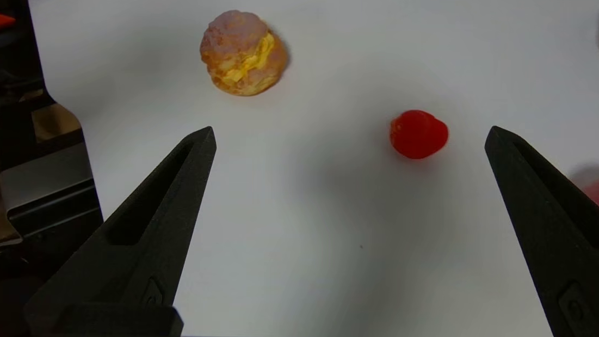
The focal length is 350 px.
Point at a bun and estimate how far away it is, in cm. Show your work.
Pixel: (242, 49)
Edge pixels: (217, 17), (265, 89)
Size in the image = √((265 - 217)² + (89 - 17)²) = 87 px
True size ≈ 7.6 cm
Depth = focal length · true size / size in the image = 350 · 7.6 / 87 = 30.6 cm
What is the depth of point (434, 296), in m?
0.289
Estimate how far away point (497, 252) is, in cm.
30.2
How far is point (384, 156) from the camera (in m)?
0.331
